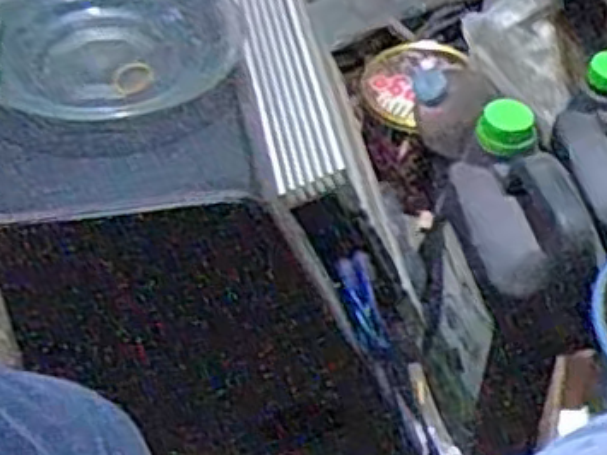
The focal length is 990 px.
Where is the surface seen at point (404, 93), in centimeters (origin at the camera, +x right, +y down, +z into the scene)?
(12.3, -16.3, 120.1)

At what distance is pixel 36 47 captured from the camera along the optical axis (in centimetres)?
81.5

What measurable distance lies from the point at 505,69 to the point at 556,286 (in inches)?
13.39

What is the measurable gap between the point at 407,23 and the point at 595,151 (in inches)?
19.88

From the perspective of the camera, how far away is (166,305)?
2.629 feet

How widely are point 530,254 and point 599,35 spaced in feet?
1.102

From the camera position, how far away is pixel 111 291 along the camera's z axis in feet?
2.558

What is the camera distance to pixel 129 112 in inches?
29.98

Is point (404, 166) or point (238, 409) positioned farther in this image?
point (404, 166)

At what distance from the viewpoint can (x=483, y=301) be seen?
0.918 meters

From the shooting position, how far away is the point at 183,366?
2.749 ft

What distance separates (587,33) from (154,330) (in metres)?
0.597

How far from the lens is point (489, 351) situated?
92.6cm

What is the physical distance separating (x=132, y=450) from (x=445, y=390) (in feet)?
2.105

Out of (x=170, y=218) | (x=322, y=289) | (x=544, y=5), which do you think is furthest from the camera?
(x=544, y=5)

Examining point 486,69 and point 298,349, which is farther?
point 486,69

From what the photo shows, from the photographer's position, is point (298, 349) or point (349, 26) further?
point (349, 26)

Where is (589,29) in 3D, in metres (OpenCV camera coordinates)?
(0.318, -0.220, 1.086)

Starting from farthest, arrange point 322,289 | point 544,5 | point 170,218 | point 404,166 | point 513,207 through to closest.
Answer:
point 404,166 > point 544,5 > point 513,207 > point 322,289 > point 170,218

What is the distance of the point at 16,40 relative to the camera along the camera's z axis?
810mm

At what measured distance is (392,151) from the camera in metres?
1.199

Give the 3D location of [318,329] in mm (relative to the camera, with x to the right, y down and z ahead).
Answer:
(13, 86, 833)

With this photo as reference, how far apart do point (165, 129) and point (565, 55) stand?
550 millimetres
